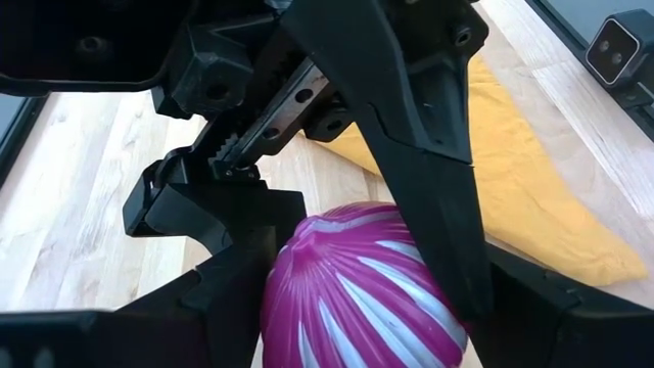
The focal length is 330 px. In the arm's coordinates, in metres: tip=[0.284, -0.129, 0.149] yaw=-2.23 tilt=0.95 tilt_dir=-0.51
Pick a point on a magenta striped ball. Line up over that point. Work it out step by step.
Magenta striped ball: pixel (355, 313)
Where the gripper would land: (360, 244)
Error right in the picture: about 0.001 m
Error up in the picture: about -0.028 m
Picture right, in the arm's axes = (cos(yaw), sin(yaw)) = (cos(-2.23), sin(-2.23)) = (-0.612, -0.790)
Picture up, in the arm's axes = (-sin(yaw), cos(yaw)) = (0.790, -0.612)
Move = error right * picture right + error up * picture up = 0.001 * (-0.612, -0.790) + (-0.028) * (0.790, -0.612) = (-0.023, 0.016) m
Goal = tip + move = (0.284, -0.129) + (-0.023, 0.016) = (0.261, -0.113) m
Distance to move = sqrt((-0.023)^2 + 0.016^2) = 0.028 m
Lined up before the move (within 0.02 m)? 0.028 >= 0.02, so no
